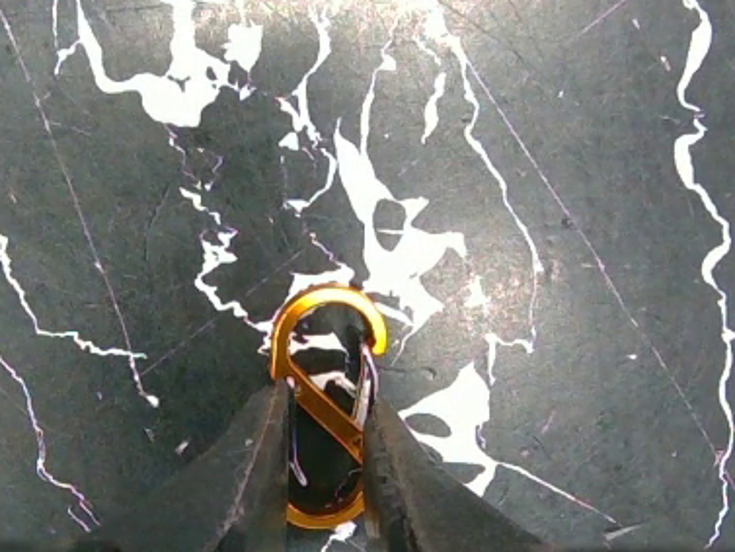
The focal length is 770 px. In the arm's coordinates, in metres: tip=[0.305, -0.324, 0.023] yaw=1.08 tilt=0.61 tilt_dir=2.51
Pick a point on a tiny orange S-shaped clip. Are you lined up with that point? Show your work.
Tiny orange S-shaped clip: at (346, 432)
Spot straight below the gripper: (324, 405)
Gap right in the picture ~ 0.004 m
Gap up in the picture ~ -0.006 m
Picture right, in the arm's axes = (cos(yaw), sin(yaw)) = (cos(1.08), sin(1.08)) = (0.471, 0.882)
Picture up, in the arm's axes = (-sin(yaw), cos(yaw)) = (-0.882, 0.471)
Move = gap right * picture right + gap up * picture up = 0.004 * (0.471, 0.882) + (-0.006) * (-0.882, 0.471) = (0.007, 0.001) m
Goal = tip + move = (0.305, -0.324) + (0.007, 0.001) = (0.312, -0.323) m
Length of the move = sqrt(0.007**2 + 0.001**2) = 0.007 m
Lined up (within 0.02 m)? 0.007 < 0.02, so yes
